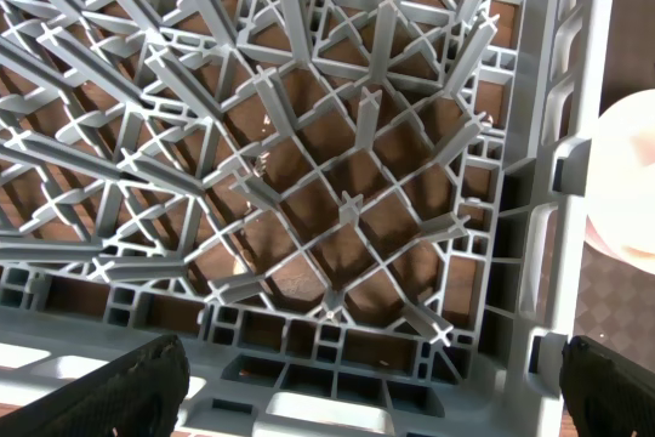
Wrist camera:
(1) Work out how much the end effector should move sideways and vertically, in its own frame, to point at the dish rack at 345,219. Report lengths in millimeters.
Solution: 16mm to the left, 40mm down.
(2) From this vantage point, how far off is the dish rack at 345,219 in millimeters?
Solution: 255mm.
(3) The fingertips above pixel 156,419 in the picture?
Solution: Yes.
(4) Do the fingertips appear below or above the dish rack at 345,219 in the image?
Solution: Below.
